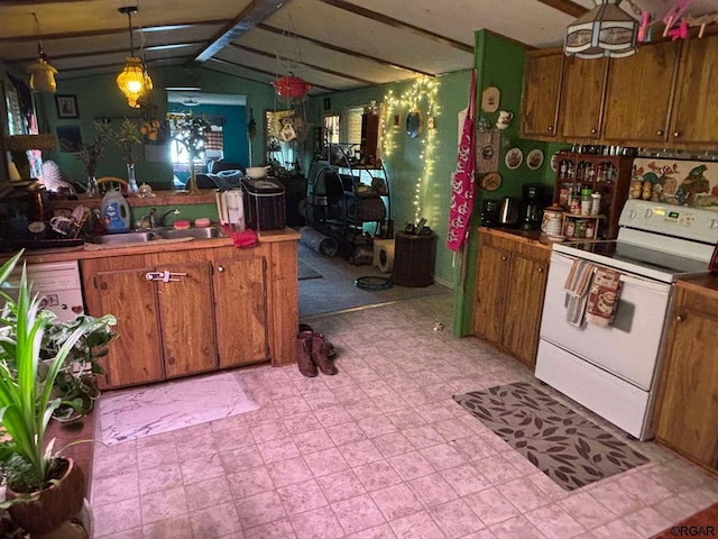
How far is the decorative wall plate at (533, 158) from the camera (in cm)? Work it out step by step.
Opposite edges: (534, 149), (534, 170)
Real size ≈ 16.4 cm
Apparent size = 170 - 149 = 21 px
Focal length ≈ 500 px
Distance from the camera = focal length * real size / apparent size = 500 * 16.4 / 21 = 390.5 cm
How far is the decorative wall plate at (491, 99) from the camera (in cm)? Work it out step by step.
Opposite edges: (491, 85), (491, 113)
Real size ≈ 19.2 cm
Apparent size = 113 - 85 = 28 px
Distance from the camera = focal length * real size / apparent size = 500 * 19.2 / 28 = 342.9 cm
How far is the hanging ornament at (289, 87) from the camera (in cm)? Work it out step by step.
Opposite edges: (272, 84), (310, 88)
Real size ≈ 31.5 cm
Apparent size = sqrt((310 - 272)^2 + (88 - 84)^2) = 38 px
Distance from the camera = focal length * real size / apparent size = 500 * 31.5 / 38 = 414.5 cm
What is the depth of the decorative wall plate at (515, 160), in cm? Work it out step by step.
Opposite edges: (514, 147), (514, 169)
Real size ≈ 16.9 cm
Apparent size = 169 - 147 = 22 px
Distance from the camera = focal length * real size / apparent size = 500 * 16.9 / 22 = 384.1 cm
